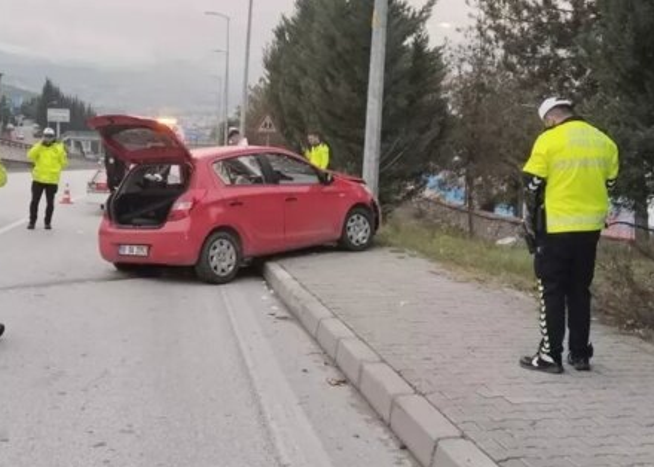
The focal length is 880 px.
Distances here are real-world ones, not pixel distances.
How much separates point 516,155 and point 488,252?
569 inches

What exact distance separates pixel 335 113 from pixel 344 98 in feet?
1.63

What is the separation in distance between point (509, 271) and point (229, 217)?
3392mm

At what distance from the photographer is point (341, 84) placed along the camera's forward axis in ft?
58.2

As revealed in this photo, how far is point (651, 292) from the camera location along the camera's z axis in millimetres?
7288

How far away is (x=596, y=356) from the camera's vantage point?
632 cm

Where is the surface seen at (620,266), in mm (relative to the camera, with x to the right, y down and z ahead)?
(2402, 271, 7301)

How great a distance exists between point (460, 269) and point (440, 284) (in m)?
1.19

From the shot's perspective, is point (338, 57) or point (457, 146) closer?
point (338, 57)

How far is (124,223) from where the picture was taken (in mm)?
10131

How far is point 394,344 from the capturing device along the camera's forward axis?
6.53m

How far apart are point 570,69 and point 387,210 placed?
17.1 feet

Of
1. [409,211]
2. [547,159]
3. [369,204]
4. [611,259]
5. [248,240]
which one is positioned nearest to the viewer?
[547,159]

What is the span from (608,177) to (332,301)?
3.24 meters

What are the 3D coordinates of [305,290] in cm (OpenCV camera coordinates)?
(-22, 58, 890)

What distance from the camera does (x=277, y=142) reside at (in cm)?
3183

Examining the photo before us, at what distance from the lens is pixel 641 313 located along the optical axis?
728cm

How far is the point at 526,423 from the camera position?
477cm

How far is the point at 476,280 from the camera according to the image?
9686 mm

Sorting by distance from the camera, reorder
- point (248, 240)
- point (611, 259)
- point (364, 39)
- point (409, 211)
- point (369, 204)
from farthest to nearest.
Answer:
point (409, 211)
point (364, 39)
point (369, 204)
point (248, 240)
point (611, 259)

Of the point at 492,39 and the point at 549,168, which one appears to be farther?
the point at 492,39

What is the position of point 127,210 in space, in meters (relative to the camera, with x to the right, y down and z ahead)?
(-2.35, -0.27, 10.27)

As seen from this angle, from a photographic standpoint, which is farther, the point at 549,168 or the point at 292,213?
the point at 292,213
